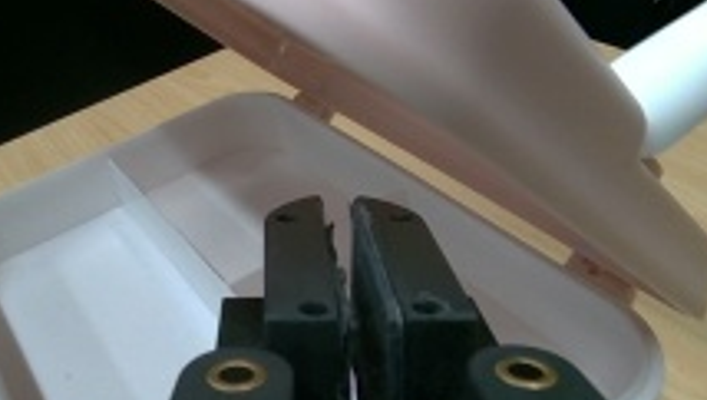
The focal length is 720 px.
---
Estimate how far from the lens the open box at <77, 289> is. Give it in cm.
approximately 26.2 centimetres
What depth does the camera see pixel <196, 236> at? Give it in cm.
approximately 27.8 centimetres
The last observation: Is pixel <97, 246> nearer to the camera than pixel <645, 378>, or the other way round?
pixel <645, 378>
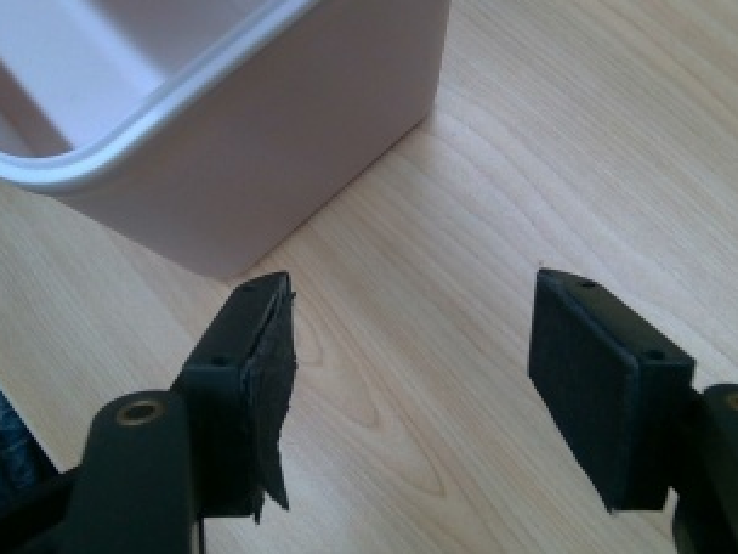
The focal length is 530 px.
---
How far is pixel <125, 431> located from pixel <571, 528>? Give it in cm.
approximately 20.7 centimetres
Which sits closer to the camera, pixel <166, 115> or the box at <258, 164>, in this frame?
pixel <166, 115>
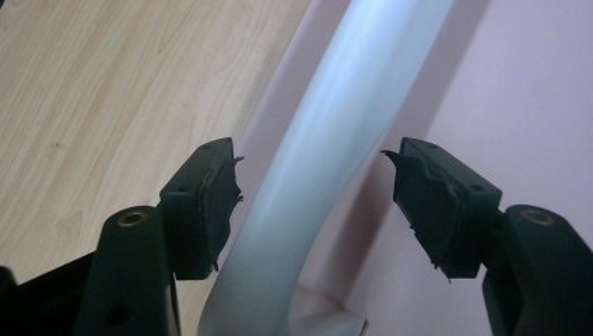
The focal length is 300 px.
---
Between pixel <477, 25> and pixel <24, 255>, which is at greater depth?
pixel <24, 255>
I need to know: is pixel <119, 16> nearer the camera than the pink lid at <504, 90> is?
no
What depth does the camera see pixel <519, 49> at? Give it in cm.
approximately 16.1 centimetres
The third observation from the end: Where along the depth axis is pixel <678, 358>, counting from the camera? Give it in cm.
approximately 34.3 centimetres
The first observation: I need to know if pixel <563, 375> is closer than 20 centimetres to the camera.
yes
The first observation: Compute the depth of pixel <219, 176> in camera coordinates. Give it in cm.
approximately 30.6 centimetres
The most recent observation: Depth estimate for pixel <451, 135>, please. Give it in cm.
approximately 16.4 centimetres
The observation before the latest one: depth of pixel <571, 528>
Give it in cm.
approximately 21.5 centimetres
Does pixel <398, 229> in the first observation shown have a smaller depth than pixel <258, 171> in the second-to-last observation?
yes
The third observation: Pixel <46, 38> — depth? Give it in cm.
approximately 30.9 centimetres
